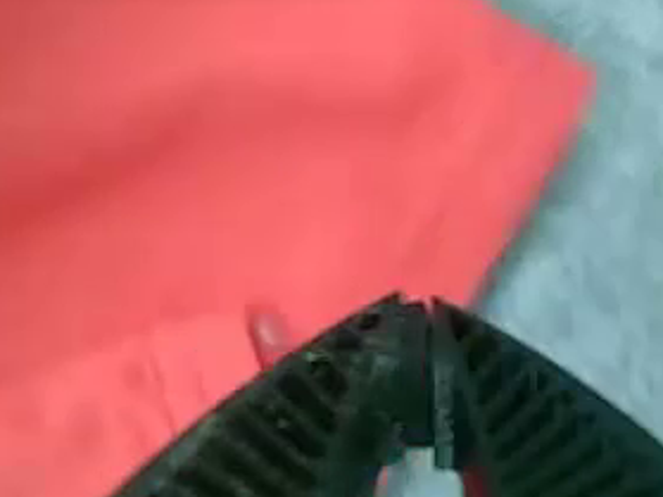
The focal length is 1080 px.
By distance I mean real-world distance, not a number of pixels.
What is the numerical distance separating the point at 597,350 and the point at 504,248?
0.108 feet

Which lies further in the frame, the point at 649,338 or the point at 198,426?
the point at 649,338

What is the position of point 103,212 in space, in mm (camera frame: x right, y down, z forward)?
(-43, -7, 215)

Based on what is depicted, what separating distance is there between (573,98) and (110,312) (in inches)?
4.10

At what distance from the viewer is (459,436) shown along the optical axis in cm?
11.8

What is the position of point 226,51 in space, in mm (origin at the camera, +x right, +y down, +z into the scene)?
(-20, -38, 209)

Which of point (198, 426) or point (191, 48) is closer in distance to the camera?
point (198, 426)

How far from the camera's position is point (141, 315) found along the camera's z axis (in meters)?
0.220

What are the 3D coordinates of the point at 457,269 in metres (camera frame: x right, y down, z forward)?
(0.027, 0.005, 0.228)

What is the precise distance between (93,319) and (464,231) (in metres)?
0.076

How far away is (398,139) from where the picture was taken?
22.1 cm

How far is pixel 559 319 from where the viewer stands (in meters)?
0.237

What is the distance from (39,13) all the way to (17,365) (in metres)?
0.066

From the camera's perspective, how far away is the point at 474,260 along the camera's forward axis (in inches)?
9.00

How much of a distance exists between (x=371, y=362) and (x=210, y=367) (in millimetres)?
103

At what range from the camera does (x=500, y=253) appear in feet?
0.757

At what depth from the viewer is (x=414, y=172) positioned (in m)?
0.224

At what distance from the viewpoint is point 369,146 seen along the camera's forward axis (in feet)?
0.723

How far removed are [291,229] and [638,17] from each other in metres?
0.088

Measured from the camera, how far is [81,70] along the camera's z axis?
0.207m

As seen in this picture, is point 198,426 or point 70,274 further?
point 70,274
